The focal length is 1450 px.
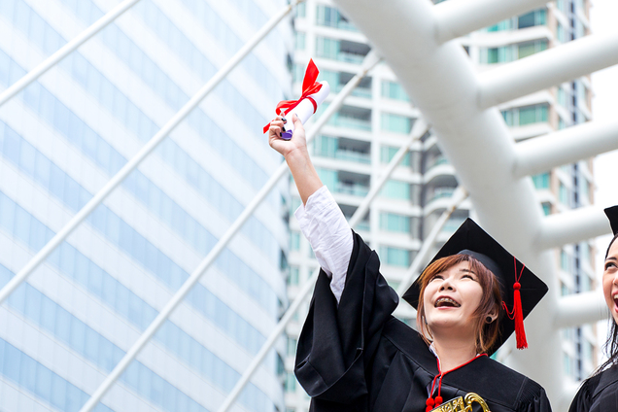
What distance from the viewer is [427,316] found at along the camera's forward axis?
170 inches

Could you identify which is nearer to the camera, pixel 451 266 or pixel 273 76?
pixel 451 266

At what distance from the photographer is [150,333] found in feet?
25.8

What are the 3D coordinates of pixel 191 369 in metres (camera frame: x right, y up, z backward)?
(-5.14, -7.20, -64.19)

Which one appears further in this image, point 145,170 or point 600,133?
point 145,170

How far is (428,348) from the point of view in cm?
437

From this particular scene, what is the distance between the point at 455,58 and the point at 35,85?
51.9 metres

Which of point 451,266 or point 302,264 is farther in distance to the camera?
point 302,264

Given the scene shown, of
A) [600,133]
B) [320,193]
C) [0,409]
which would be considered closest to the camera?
[320,193]

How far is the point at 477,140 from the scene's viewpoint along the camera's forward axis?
9.16m

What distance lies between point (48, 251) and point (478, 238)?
3493 mm

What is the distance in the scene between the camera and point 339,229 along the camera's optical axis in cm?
416

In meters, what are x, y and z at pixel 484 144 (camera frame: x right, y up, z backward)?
(1.11, 0.39, -9.18)

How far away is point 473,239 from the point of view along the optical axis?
4575mm

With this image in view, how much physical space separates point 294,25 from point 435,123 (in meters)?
64.9

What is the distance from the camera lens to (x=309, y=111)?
4.28 meters

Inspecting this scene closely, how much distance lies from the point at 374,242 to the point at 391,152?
10608 millimetres

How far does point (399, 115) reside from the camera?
67.7 meters

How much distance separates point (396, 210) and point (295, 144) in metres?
60.7

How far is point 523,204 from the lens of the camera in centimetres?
951

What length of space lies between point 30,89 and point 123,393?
12948 millimetres

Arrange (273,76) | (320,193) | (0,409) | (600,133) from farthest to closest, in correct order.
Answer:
(273,76) > (0,409) > (600,133) > (320,193)

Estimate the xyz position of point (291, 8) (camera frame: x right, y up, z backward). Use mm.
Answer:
(-95, 1084, -8080)
